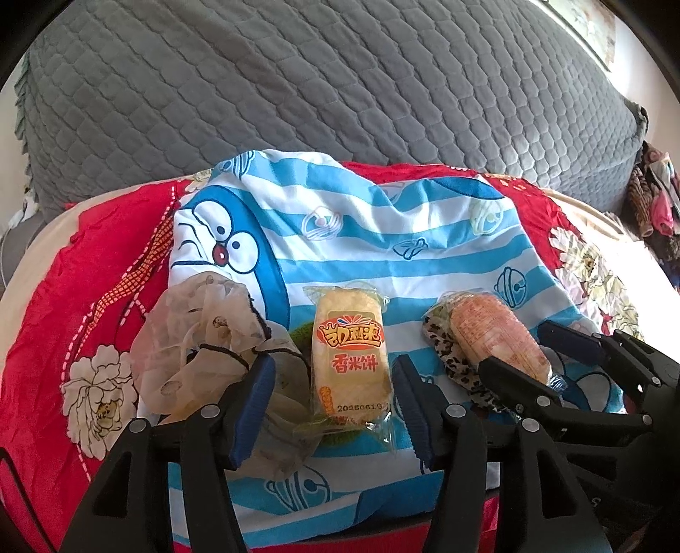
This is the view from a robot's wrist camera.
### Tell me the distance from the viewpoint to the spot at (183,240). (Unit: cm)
15.3

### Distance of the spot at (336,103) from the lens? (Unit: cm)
34.2

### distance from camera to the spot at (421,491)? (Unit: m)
0.094

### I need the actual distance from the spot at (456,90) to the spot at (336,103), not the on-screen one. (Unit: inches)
9.1

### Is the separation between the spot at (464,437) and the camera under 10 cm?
Yes

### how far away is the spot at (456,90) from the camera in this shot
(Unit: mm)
341

